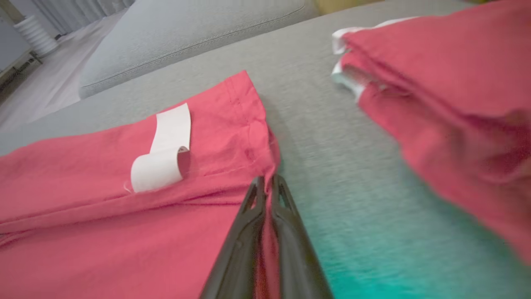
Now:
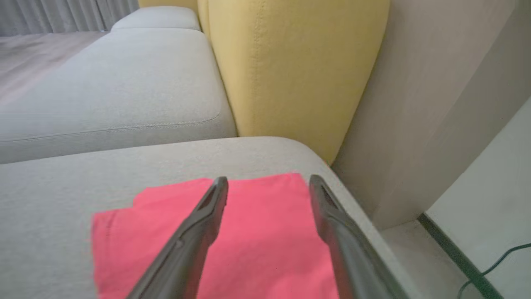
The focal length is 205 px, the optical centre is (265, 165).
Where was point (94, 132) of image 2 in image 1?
[176, 52]
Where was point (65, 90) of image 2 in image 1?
[136, 24]
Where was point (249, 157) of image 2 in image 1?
[387, 10]
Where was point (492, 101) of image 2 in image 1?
out of view
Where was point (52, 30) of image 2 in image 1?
[105, 13]
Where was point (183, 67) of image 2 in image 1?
out of view
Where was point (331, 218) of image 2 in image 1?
on the gripper
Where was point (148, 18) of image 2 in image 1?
out of view
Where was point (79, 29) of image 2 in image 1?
[125, 4]
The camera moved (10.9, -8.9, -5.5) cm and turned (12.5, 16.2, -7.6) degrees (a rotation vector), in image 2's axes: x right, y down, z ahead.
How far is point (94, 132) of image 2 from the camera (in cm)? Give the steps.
Same point in image 1: (176, 52)
Lens distortion: small
Corrected for the turn = (176, 52) rotated by (-12.5, -16.2, 7.6) degrees = (125, 77)
Parallax in y = 77 - 132 = -55 px
Pixels from centre = 77 - 165 = -88 px
Depth = (focal length * move down - pixels from centre * move ahead) / parallax = (205 * (-8.9) - (-88) * (-5.5)) / (-55) = (-1824.5 - 484) / (-55) = -2308.5 / (-55) = 42.0 cm
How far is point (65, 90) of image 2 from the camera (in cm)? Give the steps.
Same point in image 1: (136, 24)
Lens distortion: too large to triangulate
Depth ~ 48.2 cm
